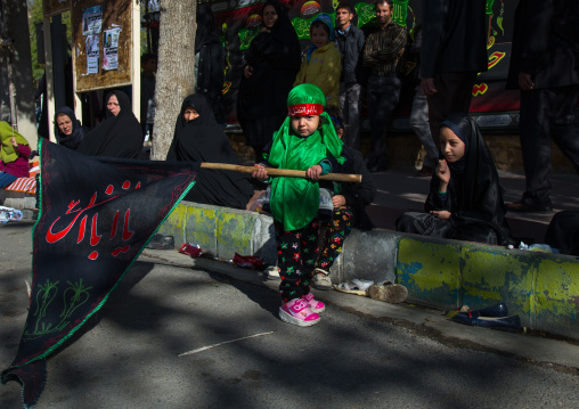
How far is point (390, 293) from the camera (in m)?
4.102
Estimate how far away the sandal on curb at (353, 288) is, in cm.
435.5
